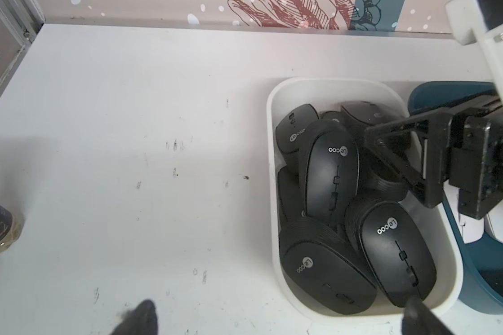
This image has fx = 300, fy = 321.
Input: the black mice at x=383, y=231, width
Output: Maybe 5.4 centimeters.
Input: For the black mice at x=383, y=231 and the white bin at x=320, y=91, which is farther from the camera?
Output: My answer is the white bin.
